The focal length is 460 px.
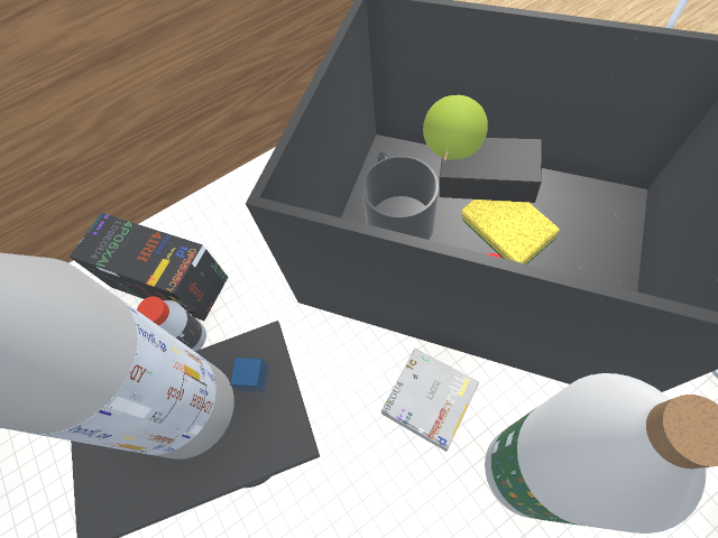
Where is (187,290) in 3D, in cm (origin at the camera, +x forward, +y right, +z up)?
(53.0, -19.8, -2.5)

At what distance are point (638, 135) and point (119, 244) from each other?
629mm

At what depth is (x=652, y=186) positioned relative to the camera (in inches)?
23.50

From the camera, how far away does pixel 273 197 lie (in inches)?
16.41

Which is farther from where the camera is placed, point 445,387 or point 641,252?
point 641,252

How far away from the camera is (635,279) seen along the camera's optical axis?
1.826ft

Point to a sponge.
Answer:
(511, 228)

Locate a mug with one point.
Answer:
[401, 195]

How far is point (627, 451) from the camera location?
0.227 metres

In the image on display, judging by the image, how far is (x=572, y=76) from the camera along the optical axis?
1.663 ft

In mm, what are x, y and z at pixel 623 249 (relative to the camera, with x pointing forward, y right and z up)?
(576, 332, 25)

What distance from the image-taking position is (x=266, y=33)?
917mm

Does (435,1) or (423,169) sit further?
(423,169)

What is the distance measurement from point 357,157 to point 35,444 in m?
0.528

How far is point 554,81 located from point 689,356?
0.325 m

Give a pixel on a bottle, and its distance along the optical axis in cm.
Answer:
[607,456], 23.7 cm

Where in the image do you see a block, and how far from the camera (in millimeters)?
(249, 374), 354 millimeters

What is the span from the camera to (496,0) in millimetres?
2000

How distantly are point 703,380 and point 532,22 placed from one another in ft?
1.396

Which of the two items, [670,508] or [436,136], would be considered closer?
[670,508]

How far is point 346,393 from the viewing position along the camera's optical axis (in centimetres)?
52.8
